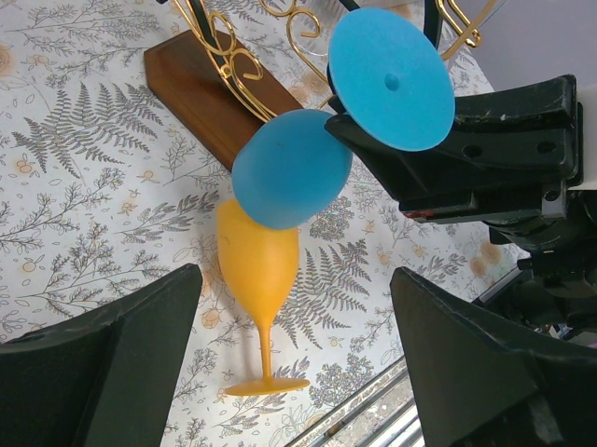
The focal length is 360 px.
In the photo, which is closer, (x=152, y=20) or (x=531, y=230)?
(x=531, y=230)

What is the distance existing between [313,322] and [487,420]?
32.7 centimetres

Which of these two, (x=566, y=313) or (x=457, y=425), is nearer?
(x=457, y=425)

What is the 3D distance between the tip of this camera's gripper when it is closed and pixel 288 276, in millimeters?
189

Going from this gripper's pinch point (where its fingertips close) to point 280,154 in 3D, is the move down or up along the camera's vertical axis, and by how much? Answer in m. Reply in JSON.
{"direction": "up", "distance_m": 0.068}

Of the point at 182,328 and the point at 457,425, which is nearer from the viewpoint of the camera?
the point at 457,425

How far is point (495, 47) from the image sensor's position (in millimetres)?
691

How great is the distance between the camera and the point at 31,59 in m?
0.364

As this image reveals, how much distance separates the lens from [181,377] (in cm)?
32.8

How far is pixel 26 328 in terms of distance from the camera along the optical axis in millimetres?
295

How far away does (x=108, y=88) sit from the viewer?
38.6cm

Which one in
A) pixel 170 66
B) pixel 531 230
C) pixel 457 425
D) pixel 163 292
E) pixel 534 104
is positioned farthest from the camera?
pixel 170 66

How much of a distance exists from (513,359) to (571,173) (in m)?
0.159

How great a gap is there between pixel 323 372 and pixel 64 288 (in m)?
0.259

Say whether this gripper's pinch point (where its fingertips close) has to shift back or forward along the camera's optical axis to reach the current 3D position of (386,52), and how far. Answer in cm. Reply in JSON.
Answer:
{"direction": "forward", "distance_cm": 2.2}

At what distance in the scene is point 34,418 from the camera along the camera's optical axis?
0.061 m

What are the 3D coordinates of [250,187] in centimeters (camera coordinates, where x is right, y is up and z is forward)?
(-3.7, 3.0, 26.5)

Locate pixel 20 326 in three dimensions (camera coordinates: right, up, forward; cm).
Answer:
(-23.0, -8.0, 29.4)

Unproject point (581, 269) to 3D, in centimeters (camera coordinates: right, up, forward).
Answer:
(21.7, -3.2, 27.6)

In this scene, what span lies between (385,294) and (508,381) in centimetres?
38.4

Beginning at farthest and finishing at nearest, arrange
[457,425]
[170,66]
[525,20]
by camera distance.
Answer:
[525,20] → [170,66] → [457,425]

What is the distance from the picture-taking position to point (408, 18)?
25.25 inches

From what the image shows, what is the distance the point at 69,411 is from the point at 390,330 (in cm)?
39.9

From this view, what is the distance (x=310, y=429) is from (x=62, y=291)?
0.868ft

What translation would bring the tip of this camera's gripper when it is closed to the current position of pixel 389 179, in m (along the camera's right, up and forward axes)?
(0.062, 0.051, 0.087)

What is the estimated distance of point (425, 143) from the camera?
168 millimetres

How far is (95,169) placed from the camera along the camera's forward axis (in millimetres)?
355
